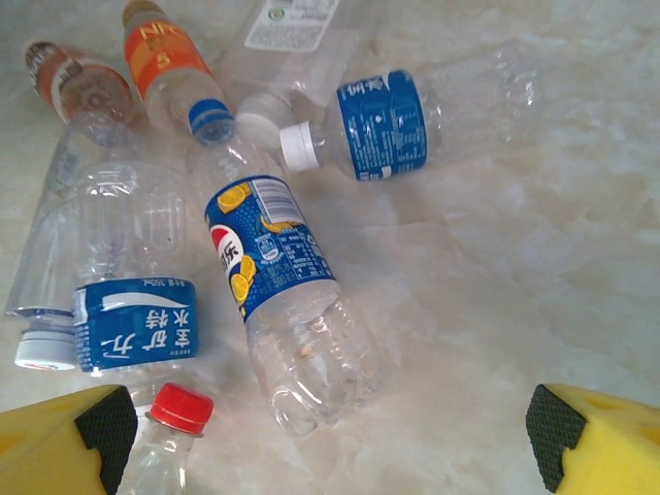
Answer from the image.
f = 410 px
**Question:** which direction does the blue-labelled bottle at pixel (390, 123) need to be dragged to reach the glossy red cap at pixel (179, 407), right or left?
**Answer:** left

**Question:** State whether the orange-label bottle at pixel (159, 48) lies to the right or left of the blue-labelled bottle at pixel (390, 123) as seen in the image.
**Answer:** left

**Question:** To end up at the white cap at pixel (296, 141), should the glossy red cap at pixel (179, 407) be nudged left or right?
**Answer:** right

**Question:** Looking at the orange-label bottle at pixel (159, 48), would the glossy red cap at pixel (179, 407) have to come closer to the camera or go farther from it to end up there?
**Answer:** farther

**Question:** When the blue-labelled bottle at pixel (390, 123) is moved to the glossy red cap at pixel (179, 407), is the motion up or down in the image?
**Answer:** down

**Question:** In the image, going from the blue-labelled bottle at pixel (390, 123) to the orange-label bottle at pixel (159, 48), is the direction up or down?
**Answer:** up

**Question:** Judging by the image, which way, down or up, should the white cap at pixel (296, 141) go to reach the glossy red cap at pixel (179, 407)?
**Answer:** down

